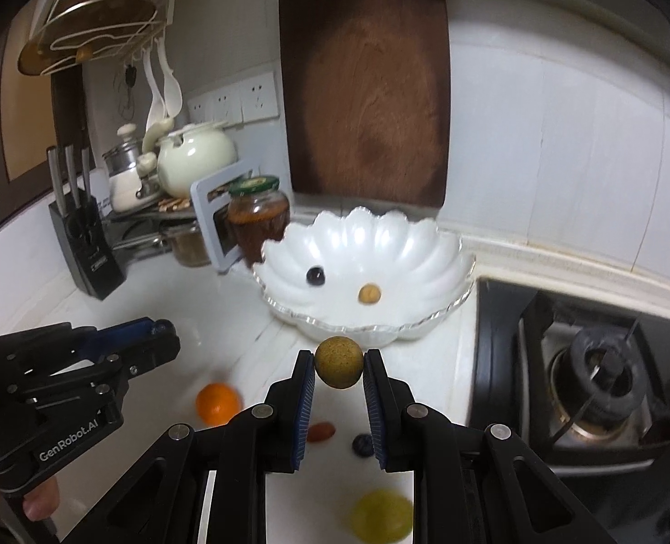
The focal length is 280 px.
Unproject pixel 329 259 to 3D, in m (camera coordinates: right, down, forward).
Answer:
(-0.009, -0.020, 0.448)

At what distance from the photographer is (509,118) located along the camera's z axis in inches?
12.05

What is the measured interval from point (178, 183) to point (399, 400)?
0.494 metres

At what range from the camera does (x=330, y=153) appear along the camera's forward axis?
0.430m

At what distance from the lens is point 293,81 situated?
0.381 m

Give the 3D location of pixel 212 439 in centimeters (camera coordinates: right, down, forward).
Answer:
(-3.6, 4.9, 6.6)

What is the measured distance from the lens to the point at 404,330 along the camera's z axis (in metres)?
0.251

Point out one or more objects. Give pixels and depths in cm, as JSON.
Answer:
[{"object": "small red fruit", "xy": [321, 432], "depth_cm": 21.6}, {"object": "blueberry", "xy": [363, 445], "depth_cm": 20.2}, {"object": "yellow-green fruit", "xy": [382, 517], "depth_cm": 12.7}]

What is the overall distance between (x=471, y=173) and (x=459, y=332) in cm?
24.5

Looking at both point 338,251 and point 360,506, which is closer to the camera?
point 360,506

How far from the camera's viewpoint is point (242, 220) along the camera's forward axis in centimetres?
40.2

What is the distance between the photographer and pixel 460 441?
6.2 centimetres

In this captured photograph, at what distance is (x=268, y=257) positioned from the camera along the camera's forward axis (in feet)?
1.257

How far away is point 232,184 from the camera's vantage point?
45.8 centimetres

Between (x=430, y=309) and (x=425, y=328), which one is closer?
(x=425, y=328)

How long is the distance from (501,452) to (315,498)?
0.193 m

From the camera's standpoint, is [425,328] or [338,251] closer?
[425,328]

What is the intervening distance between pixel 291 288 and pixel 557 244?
44.4 cm
